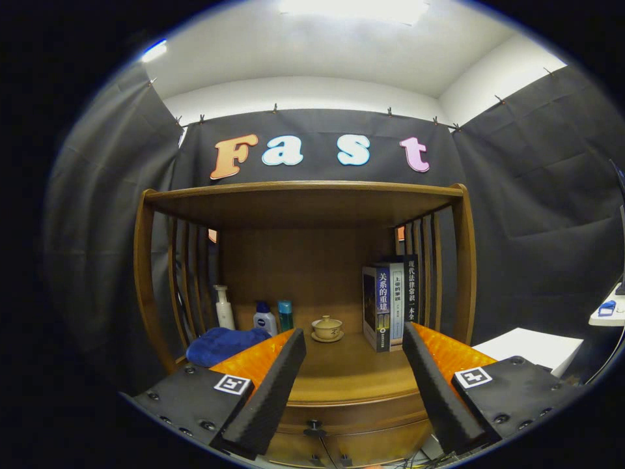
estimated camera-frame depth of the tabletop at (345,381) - 29.2 centimetres
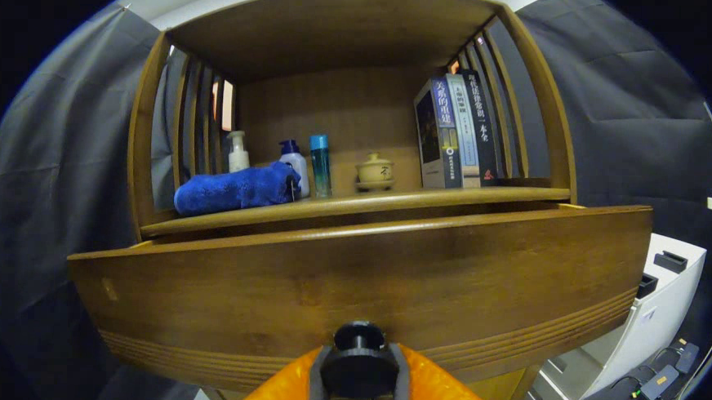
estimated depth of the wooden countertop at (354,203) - 24.2 centimetres
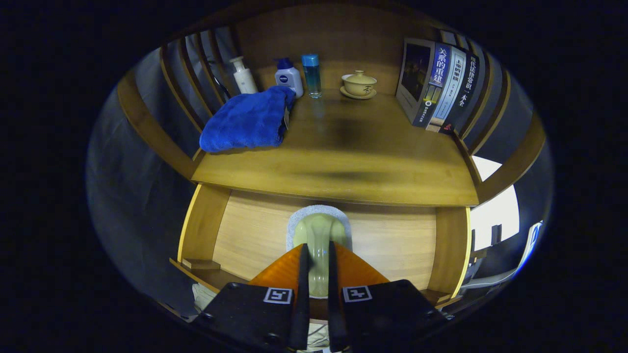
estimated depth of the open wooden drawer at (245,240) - 28.3 centimetres
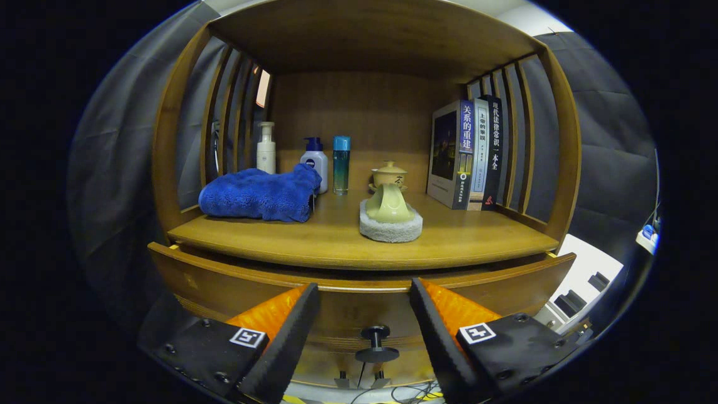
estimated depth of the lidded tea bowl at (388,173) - 40.3 centimetres
